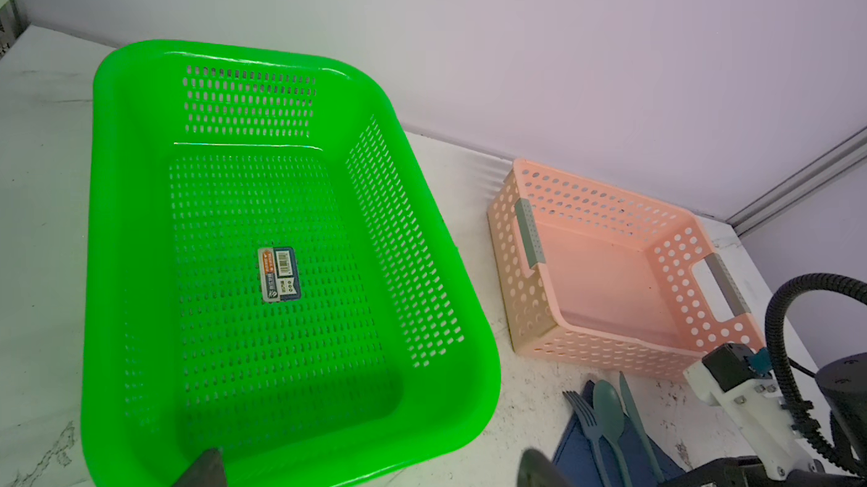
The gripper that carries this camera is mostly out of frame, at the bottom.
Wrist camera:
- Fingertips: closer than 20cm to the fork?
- no
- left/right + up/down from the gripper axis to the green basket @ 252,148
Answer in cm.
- 13.1cm to the left; 3.8cm down
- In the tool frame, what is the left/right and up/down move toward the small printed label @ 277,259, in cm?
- 9.0cm to the left; 11.0cm down
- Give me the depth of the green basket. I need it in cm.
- 46.4cm
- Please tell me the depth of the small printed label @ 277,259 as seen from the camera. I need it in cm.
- 40.1cm
